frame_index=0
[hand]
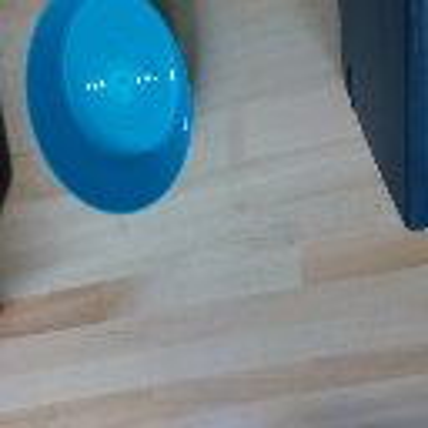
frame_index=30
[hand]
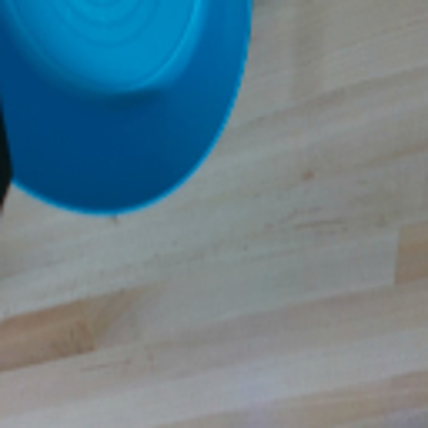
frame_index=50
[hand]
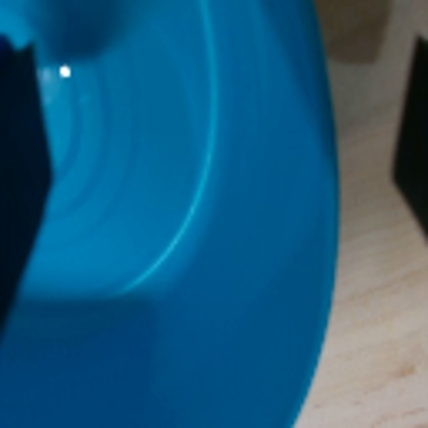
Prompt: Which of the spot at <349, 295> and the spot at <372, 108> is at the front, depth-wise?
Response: the spot at <372, 108>

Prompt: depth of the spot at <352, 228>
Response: 0.11 metres

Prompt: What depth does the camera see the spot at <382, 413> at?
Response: 0.14 metres

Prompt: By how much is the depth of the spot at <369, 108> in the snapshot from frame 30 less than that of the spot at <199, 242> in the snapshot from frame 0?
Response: 0.17 metres

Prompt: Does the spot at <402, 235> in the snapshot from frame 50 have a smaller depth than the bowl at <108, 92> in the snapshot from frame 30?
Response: yes

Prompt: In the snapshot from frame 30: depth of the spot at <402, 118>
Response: 0.21 metres

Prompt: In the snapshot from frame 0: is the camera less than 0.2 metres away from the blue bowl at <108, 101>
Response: no

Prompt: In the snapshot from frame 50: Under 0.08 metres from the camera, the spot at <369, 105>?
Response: no

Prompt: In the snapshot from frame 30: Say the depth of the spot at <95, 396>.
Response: 0.29 metres

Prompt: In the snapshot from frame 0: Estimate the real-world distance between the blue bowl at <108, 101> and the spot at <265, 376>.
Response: 0.26 metres

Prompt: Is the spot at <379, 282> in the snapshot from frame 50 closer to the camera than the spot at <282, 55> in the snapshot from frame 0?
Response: yes

